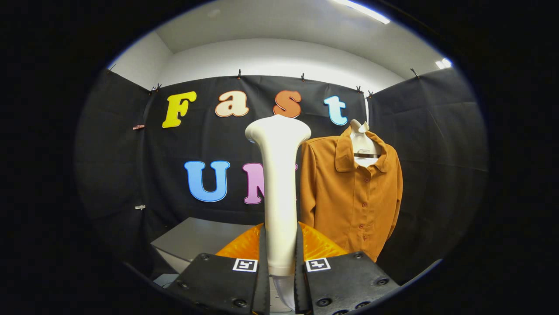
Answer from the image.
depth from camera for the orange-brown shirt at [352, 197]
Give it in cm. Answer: The orange-brown shirt at [352, 197] sits about 40.9 cm away.
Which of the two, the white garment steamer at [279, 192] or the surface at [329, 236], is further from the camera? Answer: The surface at [329, 236] is more distant.
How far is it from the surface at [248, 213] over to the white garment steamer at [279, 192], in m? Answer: I get 0.871 m.
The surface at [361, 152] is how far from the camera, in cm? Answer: That's 42.0 cm.
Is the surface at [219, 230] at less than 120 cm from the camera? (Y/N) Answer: Y
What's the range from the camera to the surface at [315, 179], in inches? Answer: Approximately 16.0 in.
